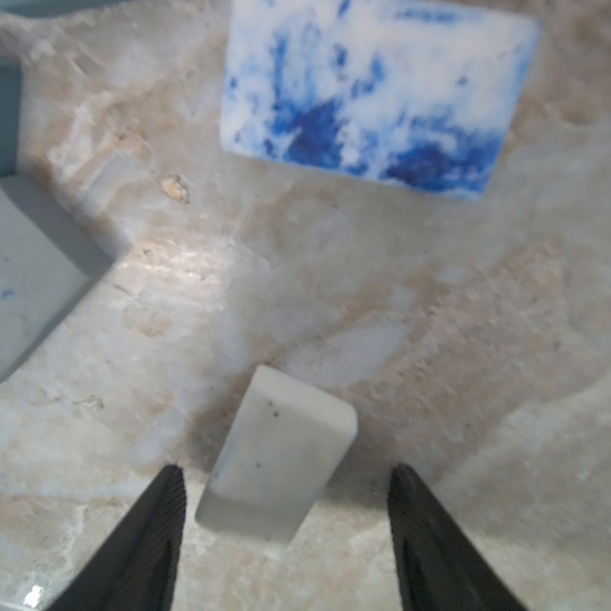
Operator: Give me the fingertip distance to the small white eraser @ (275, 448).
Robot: From the fingertips, the distance to the small white eraser @ (275, 448) comes to 1.7 centimetres.
